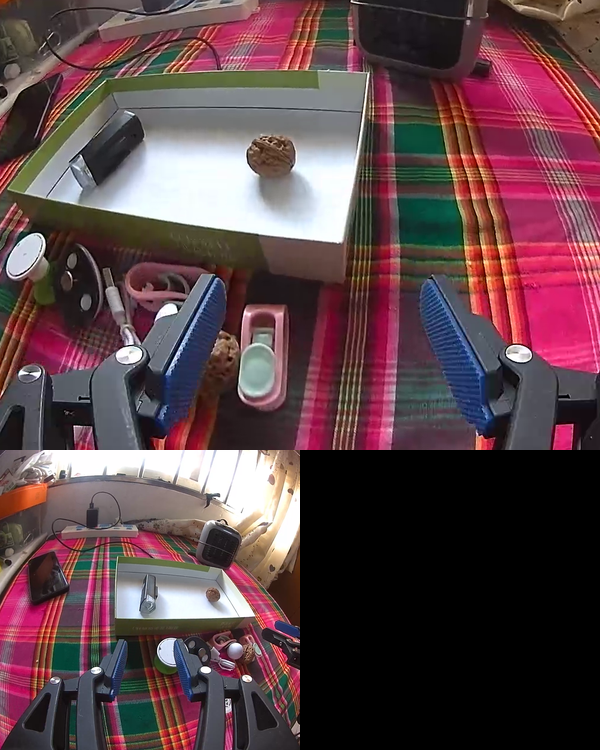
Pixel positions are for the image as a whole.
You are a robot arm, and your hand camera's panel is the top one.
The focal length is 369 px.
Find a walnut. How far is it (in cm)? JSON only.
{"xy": [270, 155], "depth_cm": 22.0}
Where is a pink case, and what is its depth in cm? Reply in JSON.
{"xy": [263, 358], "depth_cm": 13.5}
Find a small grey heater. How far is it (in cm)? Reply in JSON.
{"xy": [418, 0], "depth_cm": 26.4}
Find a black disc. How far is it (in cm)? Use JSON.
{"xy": [75, 281], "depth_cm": 16.6}
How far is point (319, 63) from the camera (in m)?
0.34
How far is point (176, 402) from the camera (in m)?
0.07
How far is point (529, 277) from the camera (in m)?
0.17
